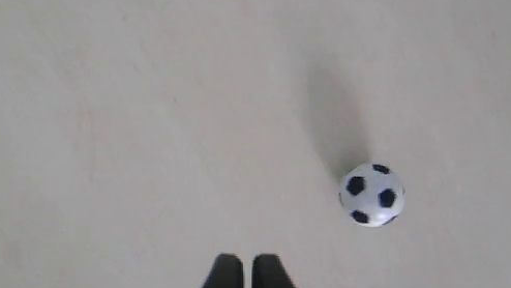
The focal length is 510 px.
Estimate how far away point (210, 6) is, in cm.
26.9
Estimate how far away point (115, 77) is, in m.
0.265
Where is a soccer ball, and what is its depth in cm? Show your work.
Pixel: (371, 194)
Endpoints: (339, 195), (403, 195)
Size in the image = 403 - 339 = 64 px
Physical size: about 3.5 cm
Depth = focal length * physical size / size in the image = 510 * 3.5 / 64 = 27.9 cm
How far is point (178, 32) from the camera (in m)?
0.268
